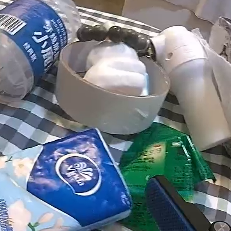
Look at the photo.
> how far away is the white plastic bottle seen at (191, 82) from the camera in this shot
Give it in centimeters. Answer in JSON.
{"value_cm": 18.9}
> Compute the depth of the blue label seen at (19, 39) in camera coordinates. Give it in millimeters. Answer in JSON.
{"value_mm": 129}
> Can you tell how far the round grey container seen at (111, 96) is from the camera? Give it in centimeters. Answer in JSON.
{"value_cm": 14.7}
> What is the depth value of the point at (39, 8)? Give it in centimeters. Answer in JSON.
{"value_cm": 14.6}
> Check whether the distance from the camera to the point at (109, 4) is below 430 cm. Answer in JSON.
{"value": true}
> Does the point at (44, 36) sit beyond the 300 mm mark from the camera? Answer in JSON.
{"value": false}
